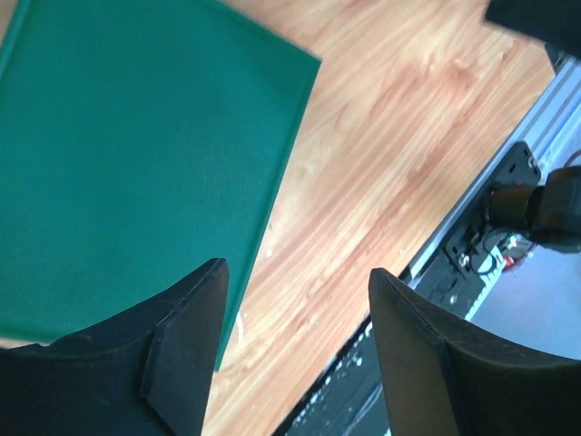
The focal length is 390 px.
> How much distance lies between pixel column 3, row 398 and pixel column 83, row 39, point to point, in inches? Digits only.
8.8
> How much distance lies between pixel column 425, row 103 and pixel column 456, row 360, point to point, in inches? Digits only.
17.0
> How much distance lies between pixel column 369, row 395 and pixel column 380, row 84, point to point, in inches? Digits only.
13.6
